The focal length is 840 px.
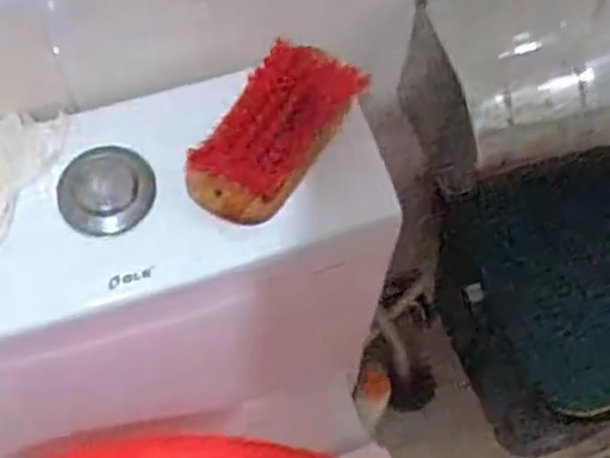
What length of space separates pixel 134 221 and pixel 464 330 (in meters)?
0.497

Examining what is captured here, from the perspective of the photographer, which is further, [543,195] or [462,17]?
[543,195]

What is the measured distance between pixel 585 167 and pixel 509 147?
0.234 metres

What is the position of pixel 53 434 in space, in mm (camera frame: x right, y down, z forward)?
(-211, 172, 697)

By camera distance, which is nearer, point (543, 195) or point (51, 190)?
point (51, 190)

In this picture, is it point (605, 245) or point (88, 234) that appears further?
point (605, 245)

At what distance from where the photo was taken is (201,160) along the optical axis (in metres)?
0.487

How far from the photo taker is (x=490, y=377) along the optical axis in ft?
2.928

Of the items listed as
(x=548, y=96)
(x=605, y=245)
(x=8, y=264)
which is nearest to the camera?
(x=8, y=264)

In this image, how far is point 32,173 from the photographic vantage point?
504 millimetres

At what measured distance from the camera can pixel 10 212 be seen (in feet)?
1.618

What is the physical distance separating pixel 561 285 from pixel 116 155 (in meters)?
0.474

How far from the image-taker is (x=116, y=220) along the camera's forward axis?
499 millimetres

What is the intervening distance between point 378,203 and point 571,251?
334 mm

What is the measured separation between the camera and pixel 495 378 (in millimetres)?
887

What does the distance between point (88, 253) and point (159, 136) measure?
0.086 metres

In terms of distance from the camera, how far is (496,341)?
0.866 metres

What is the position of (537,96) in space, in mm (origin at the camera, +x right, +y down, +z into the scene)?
(150, -86, 548)

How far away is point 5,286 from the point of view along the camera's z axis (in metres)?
0.481

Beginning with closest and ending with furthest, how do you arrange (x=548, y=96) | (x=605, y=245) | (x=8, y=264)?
(x=8, y=264)
(x=548, y=96)
(x=605, y=245)

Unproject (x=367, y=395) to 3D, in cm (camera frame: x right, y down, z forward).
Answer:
(7.1, 18.9, 96.0)

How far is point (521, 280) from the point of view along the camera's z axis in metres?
0.830

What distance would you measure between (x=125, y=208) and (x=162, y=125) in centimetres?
6.0
